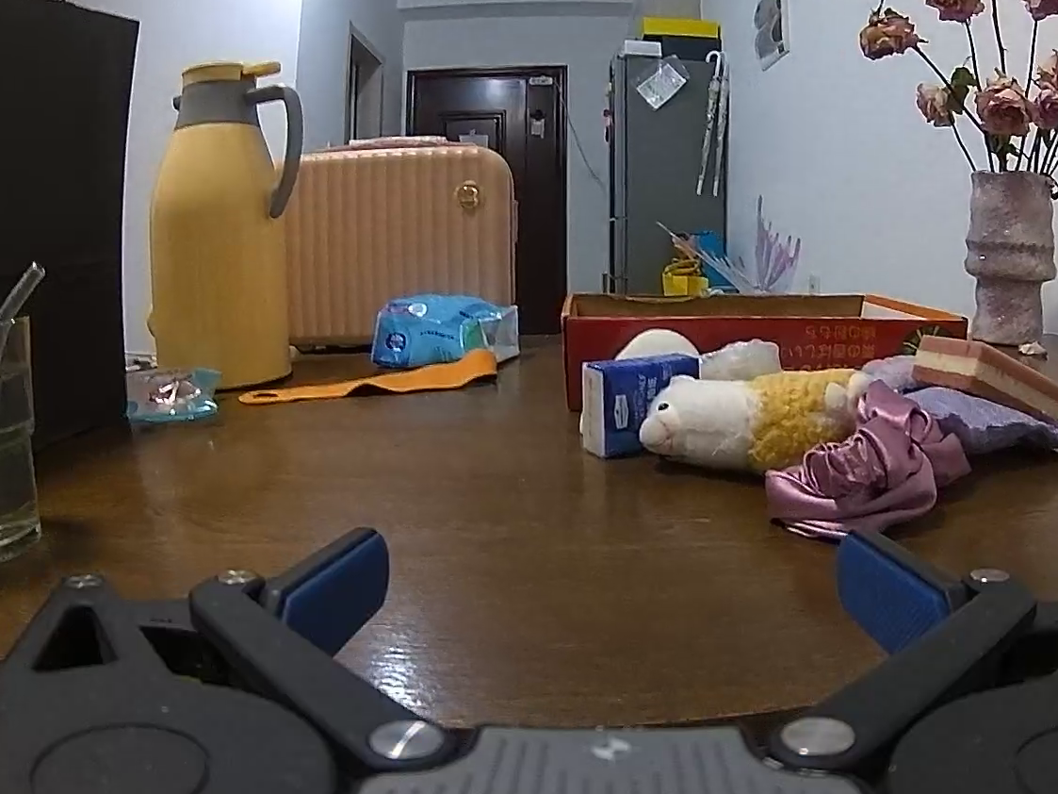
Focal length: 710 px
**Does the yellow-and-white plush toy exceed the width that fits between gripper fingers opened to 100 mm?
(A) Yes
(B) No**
B

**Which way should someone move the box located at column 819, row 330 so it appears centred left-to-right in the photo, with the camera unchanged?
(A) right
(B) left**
B

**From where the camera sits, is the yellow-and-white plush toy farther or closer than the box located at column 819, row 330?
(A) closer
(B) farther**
A

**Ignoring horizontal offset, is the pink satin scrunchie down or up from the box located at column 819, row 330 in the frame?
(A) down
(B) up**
A

